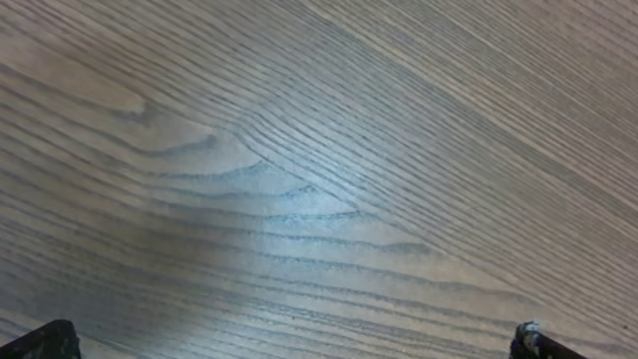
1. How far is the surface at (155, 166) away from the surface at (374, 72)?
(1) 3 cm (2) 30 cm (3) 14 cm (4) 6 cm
(3)
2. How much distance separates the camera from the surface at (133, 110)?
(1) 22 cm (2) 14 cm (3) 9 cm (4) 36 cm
(1)
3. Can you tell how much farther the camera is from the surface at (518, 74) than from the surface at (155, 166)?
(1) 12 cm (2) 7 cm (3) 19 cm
(2)
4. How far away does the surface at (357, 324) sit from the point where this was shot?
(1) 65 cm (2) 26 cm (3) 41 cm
(2)
